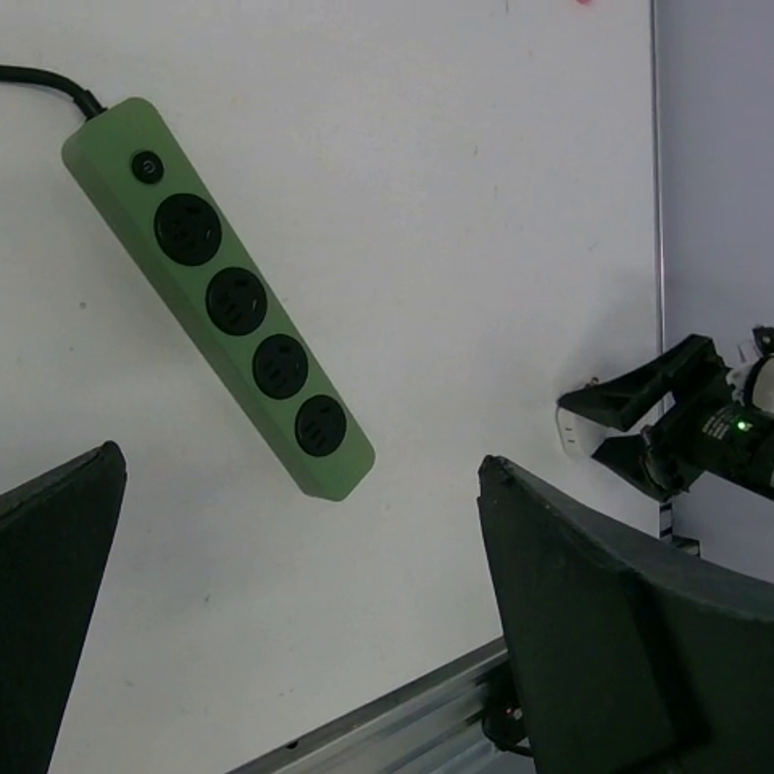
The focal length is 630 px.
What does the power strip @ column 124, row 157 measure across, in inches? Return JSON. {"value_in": 2.0}
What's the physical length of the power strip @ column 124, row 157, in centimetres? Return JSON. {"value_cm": 24.5}
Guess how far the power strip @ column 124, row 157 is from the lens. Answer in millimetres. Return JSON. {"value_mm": 302}
